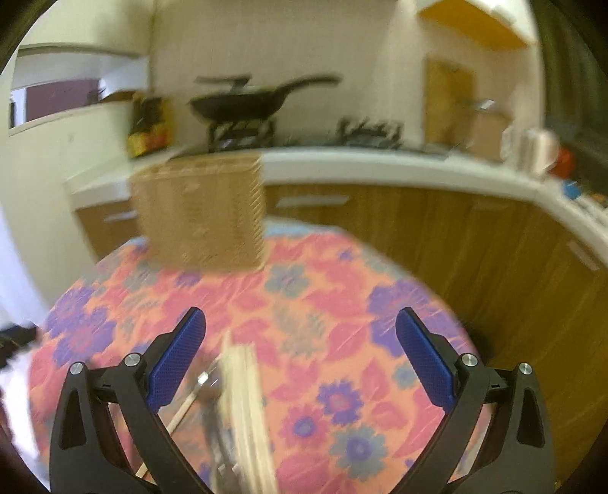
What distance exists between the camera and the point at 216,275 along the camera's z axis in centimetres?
30.9

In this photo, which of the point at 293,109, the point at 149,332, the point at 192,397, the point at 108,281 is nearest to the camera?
the point at 192,397

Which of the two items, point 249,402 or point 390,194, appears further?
point 390,194

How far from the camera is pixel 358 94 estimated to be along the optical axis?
0.85 meters

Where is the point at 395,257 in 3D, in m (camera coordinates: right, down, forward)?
(0.249, 0.028, 0.596)

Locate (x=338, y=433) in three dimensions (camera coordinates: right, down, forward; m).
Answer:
(0.029, 0.153, 0.145)

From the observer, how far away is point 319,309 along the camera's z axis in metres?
0.26

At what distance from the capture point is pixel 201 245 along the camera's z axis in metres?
0.29

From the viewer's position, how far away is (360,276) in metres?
0.31

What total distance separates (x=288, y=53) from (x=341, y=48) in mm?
235

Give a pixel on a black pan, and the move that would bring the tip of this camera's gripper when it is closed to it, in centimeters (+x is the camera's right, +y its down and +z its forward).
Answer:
(247, 101), offset (-15.0, -43.1, 40.2)

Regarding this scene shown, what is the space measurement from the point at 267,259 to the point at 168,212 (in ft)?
0.51

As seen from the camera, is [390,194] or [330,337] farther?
[390,194]

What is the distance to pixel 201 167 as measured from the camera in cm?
29.9

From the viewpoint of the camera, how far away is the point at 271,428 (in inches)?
5.90

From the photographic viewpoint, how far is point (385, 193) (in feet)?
1.61

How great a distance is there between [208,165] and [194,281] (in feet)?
0.54

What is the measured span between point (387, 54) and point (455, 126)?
0.44 m
